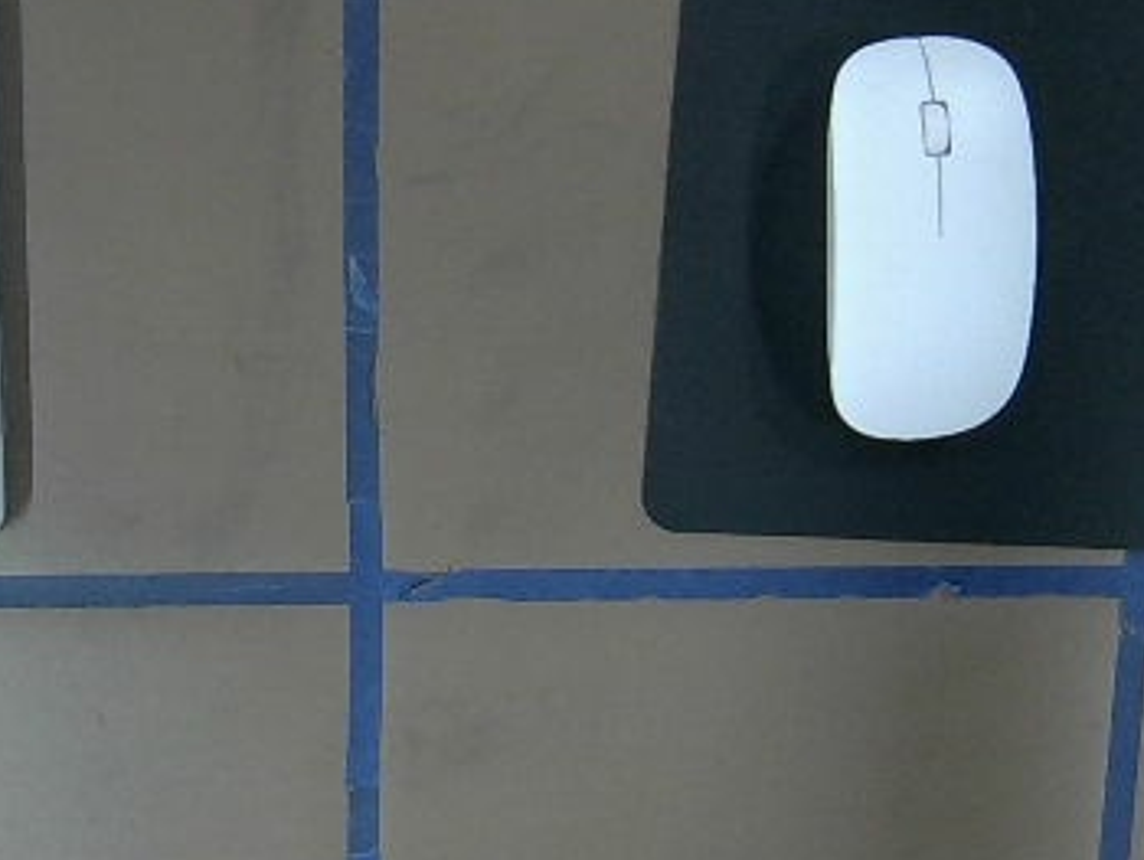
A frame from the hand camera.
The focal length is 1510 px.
Is the breadth of the white mouse located at (936,223) smaller than 35 mm? no
How much length does the white mouse located at (936,223) have? 111 mm
Estimate the camera's range to the white mouse located at (936,223). 418 mm
